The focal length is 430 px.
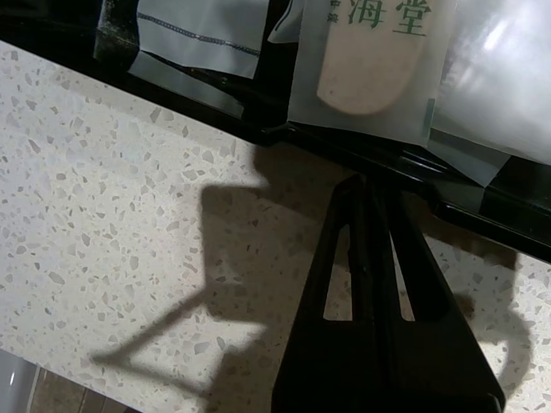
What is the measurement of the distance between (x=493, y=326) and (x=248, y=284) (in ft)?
0.305

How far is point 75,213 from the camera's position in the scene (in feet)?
0.585

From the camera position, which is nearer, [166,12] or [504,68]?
[504,68]

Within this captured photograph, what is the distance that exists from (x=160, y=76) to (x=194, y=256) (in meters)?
0.068

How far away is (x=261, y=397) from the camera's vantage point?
17.6 centimetres

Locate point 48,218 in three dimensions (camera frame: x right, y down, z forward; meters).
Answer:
(-0.090, 0.005, 0.182)

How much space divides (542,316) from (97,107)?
0.180 m

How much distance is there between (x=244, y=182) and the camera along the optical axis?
15.8 cm

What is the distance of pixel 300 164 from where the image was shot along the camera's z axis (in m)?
0.152

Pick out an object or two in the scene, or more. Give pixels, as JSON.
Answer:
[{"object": "clear sleeve", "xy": [206, 15]}]

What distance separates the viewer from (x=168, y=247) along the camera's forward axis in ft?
0.563

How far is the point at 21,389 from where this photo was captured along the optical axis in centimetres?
55.4

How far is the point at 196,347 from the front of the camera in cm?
17.9

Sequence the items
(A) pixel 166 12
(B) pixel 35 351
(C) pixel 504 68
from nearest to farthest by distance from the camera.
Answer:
(C) pixel 504 68 < (A) pixel 166 12 < (B) pixel 35 351

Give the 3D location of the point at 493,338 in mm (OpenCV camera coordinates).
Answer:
(81, 49, 148)

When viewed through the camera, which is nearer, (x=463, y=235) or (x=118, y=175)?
(x=463, y=235)

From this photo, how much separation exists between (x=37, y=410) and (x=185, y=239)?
541 mm

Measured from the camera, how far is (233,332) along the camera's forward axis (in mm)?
173
